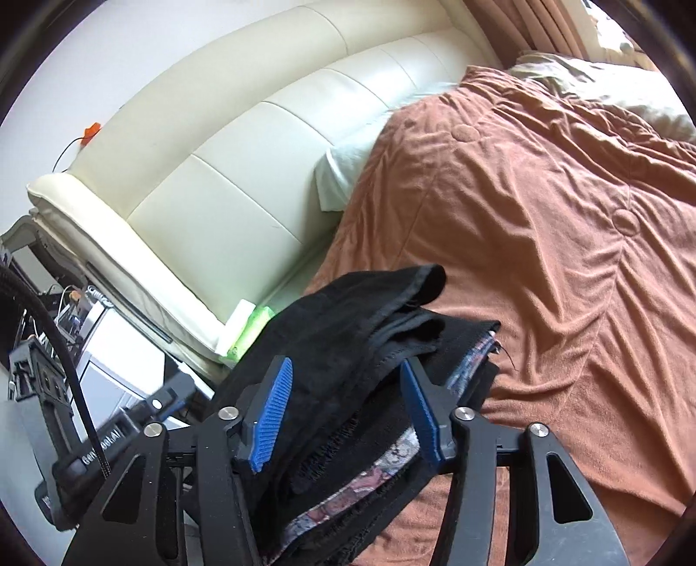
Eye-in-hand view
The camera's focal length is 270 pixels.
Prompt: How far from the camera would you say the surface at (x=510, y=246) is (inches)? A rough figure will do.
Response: Around 10 inches

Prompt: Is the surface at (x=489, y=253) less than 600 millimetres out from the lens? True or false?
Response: True

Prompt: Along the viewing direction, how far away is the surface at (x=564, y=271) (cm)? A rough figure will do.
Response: Around 23 centimetres

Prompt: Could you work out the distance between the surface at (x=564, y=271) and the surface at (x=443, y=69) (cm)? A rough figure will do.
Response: Around 81 centimetres

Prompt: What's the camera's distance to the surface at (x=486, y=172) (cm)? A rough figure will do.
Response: Around 30 centimetres

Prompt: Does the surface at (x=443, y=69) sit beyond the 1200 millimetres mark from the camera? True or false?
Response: False

